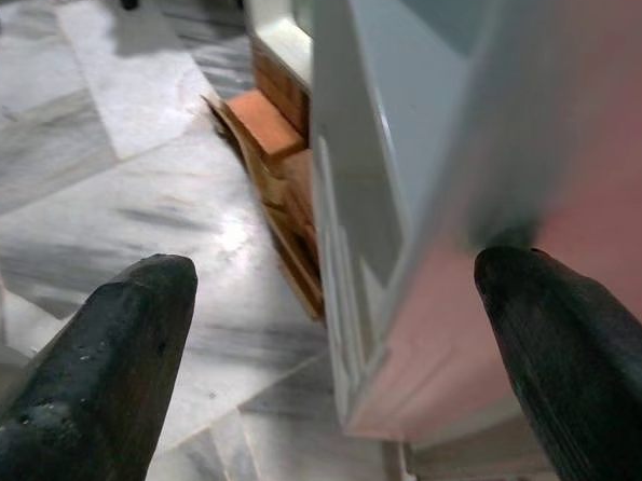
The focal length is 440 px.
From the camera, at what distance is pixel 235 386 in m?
0.742

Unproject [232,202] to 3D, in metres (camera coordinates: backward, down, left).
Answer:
(-0.931, -0.083, 0.192)

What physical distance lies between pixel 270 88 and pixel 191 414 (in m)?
0.691

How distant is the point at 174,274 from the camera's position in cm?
8.8

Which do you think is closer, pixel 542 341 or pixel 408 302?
pixel 542 341

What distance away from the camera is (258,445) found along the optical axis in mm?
697

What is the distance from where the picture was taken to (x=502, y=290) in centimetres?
8.7

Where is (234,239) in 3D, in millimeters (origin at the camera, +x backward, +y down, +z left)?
(-887, -1, 178)

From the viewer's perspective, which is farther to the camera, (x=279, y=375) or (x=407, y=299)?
(x=279, y=375)

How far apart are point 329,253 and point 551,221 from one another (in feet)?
1.307

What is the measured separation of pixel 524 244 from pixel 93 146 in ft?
3.655

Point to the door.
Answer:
[388,221]

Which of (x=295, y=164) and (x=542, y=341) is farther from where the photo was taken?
(x=295, y=164)

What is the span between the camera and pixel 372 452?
0.692m

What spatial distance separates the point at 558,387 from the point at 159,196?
3.159ft

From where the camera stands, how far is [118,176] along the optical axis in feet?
3.183

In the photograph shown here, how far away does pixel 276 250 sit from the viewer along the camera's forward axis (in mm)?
874

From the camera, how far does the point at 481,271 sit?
93 mm
